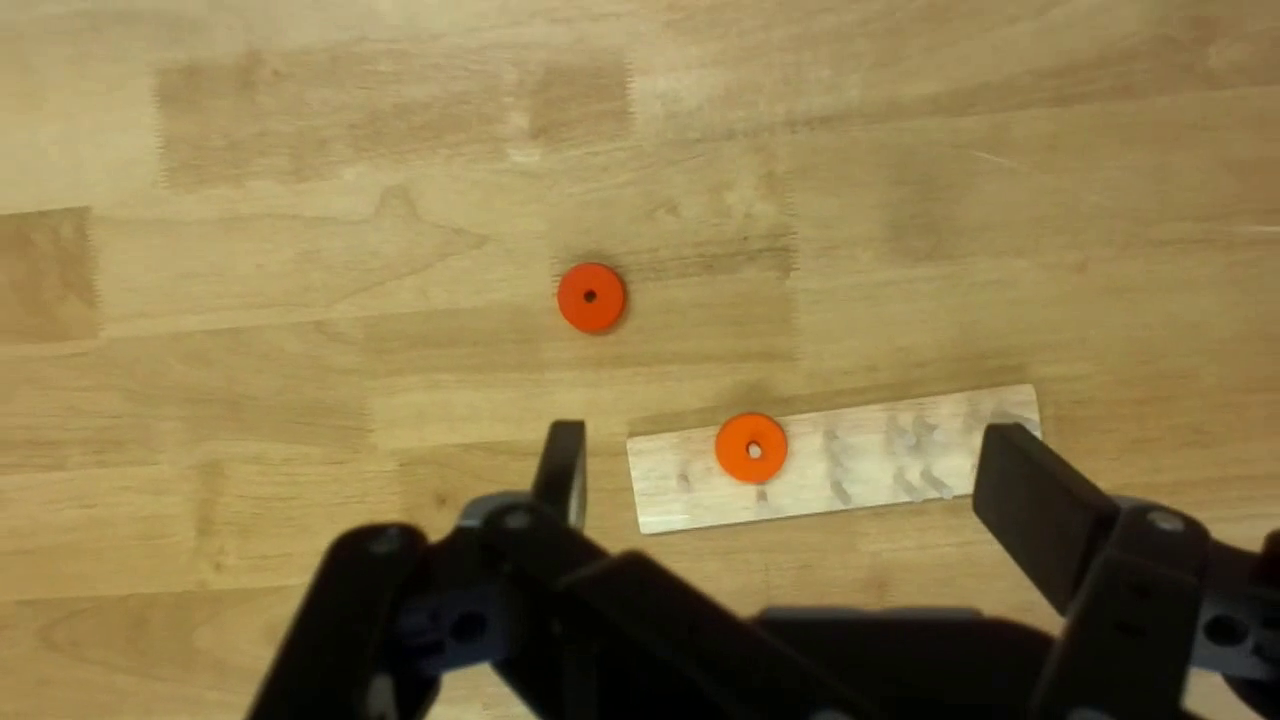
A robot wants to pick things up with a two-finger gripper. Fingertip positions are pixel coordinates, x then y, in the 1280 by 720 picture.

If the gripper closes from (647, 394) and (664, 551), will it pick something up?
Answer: No

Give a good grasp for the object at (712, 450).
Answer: [[815, 389], [838, 525]]

